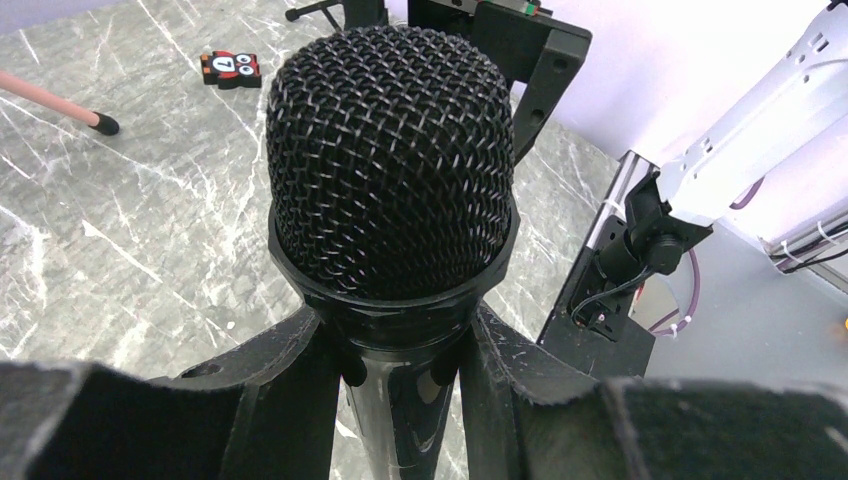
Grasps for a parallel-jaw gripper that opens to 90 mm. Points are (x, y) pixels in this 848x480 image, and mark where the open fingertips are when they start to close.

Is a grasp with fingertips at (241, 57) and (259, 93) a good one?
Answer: Yes

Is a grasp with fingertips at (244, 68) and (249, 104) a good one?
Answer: No

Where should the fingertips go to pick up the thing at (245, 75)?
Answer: [[193, 72], [266, 75]]

